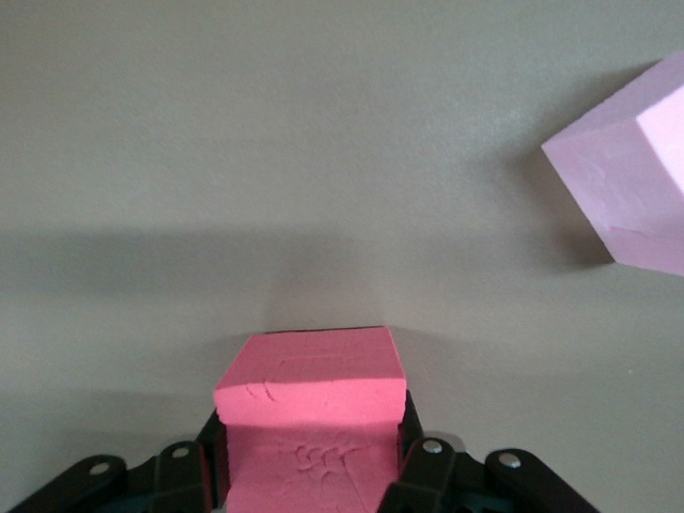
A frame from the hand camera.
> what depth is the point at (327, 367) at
0.139 m
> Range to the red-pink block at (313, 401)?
0.127 m
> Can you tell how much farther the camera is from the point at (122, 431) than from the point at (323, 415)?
0.071 m
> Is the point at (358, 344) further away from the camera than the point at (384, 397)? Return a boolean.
true
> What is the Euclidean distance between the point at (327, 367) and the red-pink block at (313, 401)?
0.015 m
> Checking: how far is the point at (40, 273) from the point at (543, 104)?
0.237 m
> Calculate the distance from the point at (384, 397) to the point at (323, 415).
0.020 m
